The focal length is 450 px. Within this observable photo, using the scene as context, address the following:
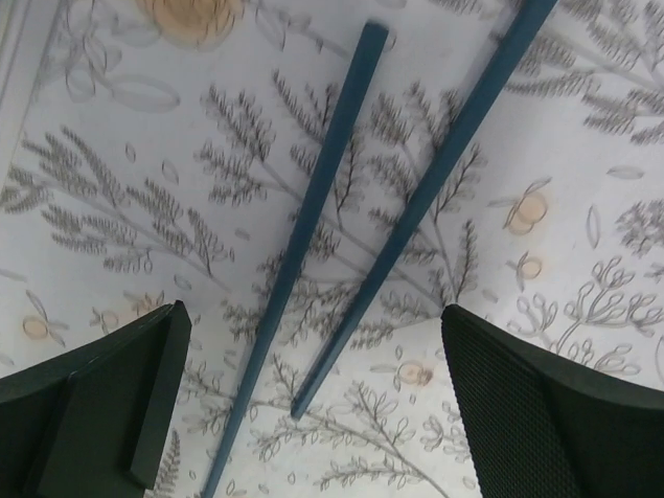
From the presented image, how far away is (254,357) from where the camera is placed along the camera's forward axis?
158mm

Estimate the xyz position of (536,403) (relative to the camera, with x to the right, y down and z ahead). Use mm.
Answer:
(38, 29, 84)

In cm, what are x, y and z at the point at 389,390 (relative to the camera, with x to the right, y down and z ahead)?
(2.1, 5.2, 16.5)

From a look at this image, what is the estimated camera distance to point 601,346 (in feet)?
0.525

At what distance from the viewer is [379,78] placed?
0.424 feet

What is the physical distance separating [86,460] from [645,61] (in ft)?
0.561

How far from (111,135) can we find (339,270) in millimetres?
82

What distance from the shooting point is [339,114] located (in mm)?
130

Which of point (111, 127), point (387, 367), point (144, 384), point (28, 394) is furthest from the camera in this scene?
point (387, 367)

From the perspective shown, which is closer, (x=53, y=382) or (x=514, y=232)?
(x=53, y=382)

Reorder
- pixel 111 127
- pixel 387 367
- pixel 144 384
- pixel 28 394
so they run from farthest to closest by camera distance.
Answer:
pixel 387 367, pixel 111 127, pixel 144 384, pixel 28 394

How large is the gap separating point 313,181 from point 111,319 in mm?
86

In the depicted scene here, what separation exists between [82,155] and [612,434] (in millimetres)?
146

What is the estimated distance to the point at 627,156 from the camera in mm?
138

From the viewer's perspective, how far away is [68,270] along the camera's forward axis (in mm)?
147

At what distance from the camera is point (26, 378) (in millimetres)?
83

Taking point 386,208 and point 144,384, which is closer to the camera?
point 144,384

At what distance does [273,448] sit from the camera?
17.3 cm

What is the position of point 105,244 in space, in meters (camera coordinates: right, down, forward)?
(-0.074, -0.002, 0.144)

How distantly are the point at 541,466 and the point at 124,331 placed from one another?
0.325ft

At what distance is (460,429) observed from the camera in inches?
6.73

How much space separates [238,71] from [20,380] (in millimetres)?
94

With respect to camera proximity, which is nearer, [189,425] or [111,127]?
[111,127]
